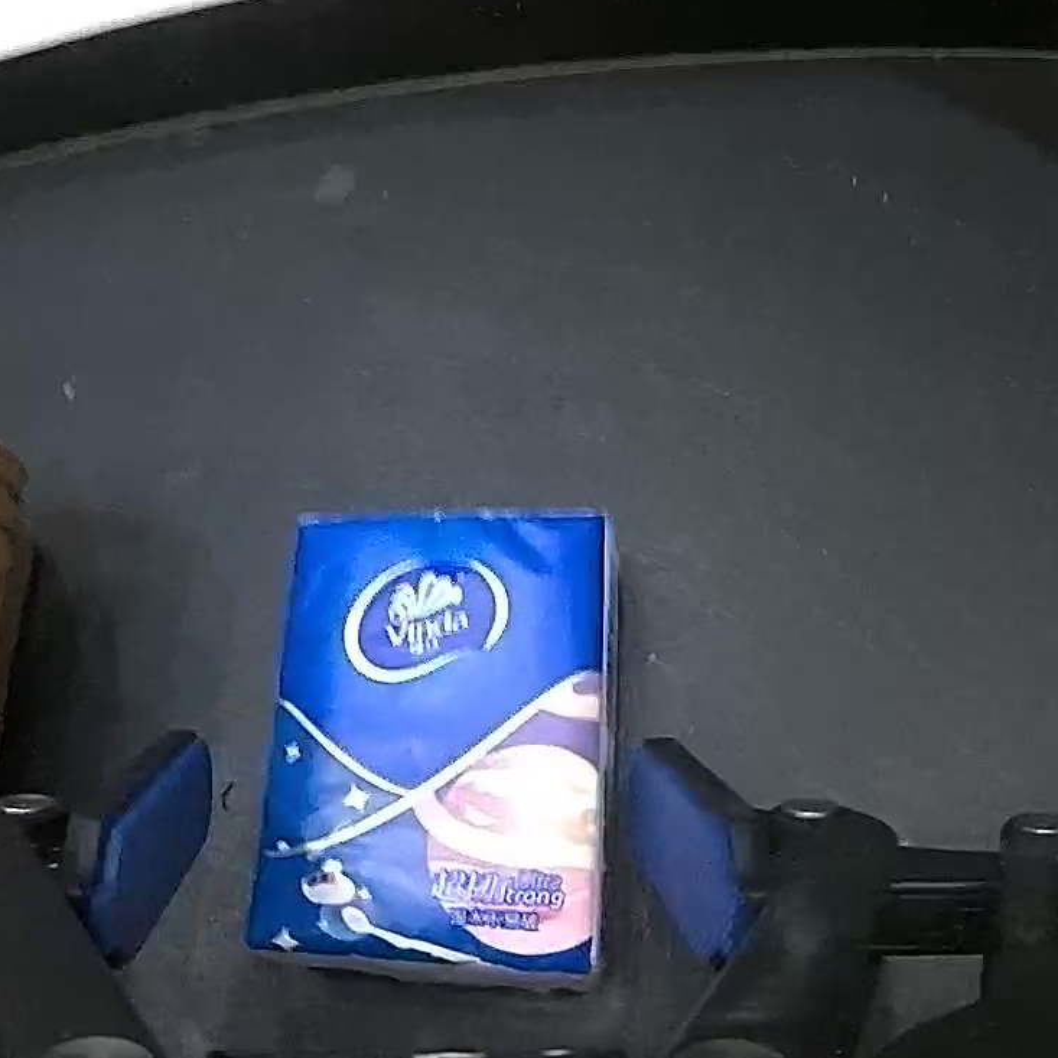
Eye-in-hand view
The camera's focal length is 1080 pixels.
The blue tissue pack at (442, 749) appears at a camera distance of 0.128 m.
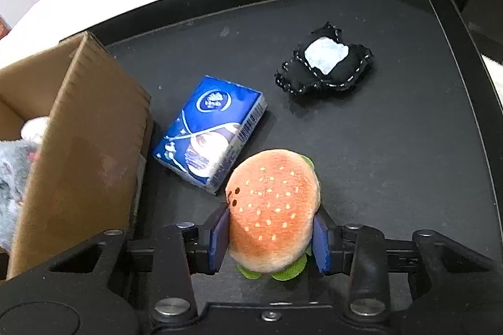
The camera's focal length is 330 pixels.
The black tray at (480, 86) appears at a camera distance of 0.168 m.
